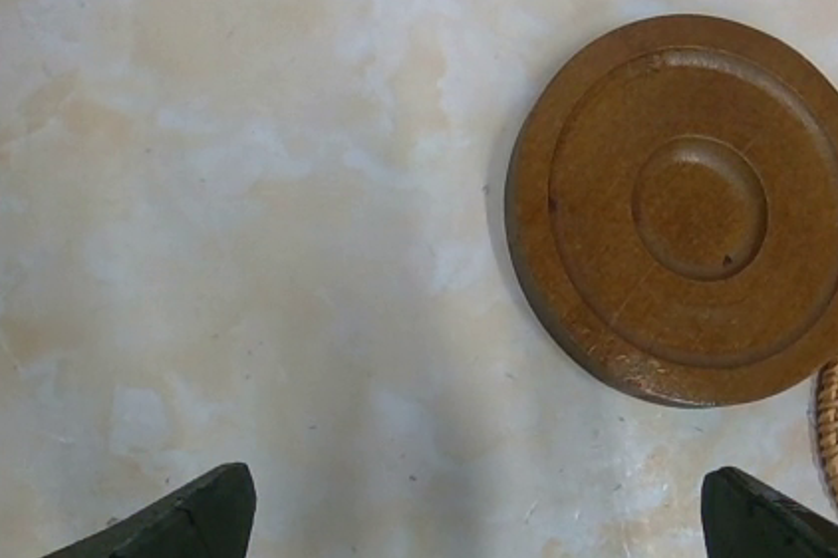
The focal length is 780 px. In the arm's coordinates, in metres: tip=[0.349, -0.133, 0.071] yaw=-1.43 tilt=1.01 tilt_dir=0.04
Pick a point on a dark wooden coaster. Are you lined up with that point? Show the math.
Dark wooden coaster: at (694, 197)
Spot straight below the gripper: (446, 489)
Error right in the image ≈ 0.068 m
Error up in the image ≈ 0.080 m
Image right, in the arm's axes = (cos(yaw), sin(yaw)) = (cos(-1.43), sin(-1.43)) = (0.140, -0.990)
Image up, in the arm's axes = (-sin(yaw), cos(yaw)) = (0.990, 0.140)
Move = error right * image right + error up * image up = 0.068 * (0.140, -0.990) + 0.080 * (0.990, 0.140) = (0.089, -0.056) m
New position = tip + move = (0.349, -0.133) + (0.089, -0.056) = (0.438, -0.189) m
Distance to move = sqrt(0.089^2 + (-0.056)^2) = 0.105 m
Lined up (within 0.02 m)? 0.105 >= 0.02, so no
